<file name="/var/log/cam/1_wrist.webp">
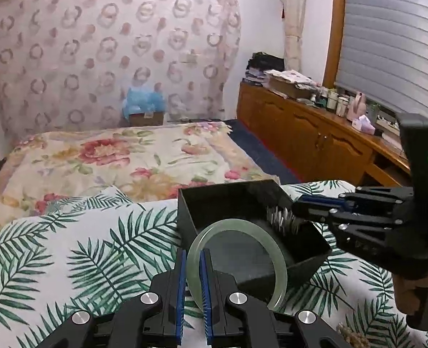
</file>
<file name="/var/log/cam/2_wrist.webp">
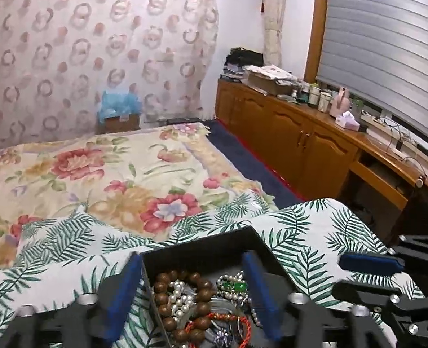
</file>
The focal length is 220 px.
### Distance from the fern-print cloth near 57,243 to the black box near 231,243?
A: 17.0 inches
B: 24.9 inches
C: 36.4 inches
A: 17.0 inches

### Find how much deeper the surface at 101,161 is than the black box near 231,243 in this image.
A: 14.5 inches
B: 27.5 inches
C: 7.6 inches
B: 27.5 inches

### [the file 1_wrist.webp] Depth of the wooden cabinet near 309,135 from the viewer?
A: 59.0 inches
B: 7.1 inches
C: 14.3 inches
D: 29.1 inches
A: 59.0 inches

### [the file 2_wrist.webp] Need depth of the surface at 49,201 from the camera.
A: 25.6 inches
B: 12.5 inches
A: 25.6 inches

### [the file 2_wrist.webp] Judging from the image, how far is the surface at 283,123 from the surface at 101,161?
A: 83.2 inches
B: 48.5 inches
B: 48.5 inches

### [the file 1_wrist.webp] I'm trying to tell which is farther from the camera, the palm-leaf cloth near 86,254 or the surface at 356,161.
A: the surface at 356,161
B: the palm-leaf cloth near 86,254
A: the surface at 356,161

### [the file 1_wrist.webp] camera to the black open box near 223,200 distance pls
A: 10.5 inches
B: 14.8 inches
A: 10.5 inches

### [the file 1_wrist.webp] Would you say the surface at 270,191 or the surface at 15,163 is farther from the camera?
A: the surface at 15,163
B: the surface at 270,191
A: the surface at 15,163

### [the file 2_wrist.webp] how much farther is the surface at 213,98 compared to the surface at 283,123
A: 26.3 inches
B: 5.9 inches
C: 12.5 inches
A: 26.3 inches

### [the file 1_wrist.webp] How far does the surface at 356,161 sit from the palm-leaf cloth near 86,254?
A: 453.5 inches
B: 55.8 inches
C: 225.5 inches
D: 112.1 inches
B: 55.8 inches

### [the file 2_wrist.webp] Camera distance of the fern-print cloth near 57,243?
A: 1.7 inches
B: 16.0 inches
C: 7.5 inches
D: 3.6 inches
B: 16.0 inches

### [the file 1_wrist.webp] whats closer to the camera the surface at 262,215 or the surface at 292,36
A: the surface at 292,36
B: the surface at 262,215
B: the surface at 262,215

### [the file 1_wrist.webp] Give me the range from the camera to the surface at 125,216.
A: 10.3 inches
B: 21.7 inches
A: 10.3 inches

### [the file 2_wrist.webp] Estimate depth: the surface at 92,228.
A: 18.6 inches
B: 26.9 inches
A: 18.6 inches

